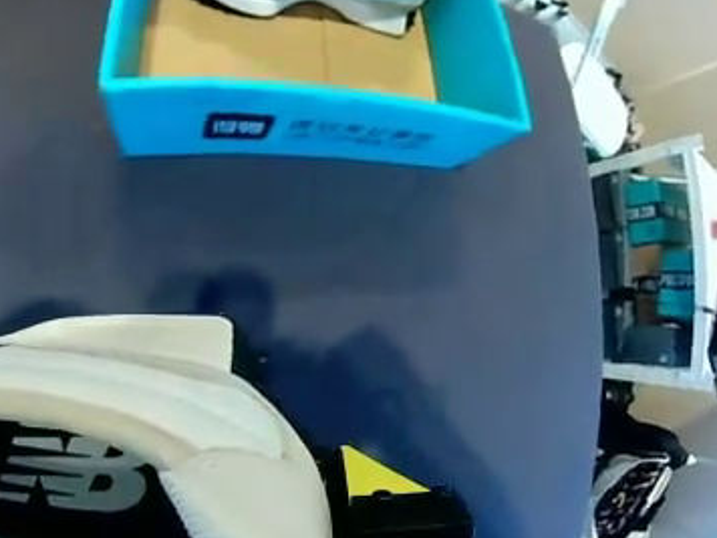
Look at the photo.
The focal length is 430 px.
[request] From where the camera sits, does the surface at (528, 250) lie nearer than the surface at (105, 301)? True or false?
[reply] false
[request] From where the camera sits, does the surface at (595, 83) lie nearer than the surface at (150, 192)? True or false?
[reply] false
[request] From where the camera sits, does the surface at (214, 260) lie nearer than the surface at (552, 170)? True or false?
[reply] true
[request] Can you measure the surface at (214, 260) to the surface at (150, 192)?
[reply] 0.092 metres
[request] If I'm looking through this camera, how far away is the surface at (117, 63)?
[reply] 0.246 metres
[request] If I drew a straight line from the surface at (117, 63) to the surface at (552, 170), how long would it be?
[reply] 0.582 metres
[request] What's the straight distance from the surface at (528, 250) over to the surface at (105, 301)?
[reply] 0.513 metres
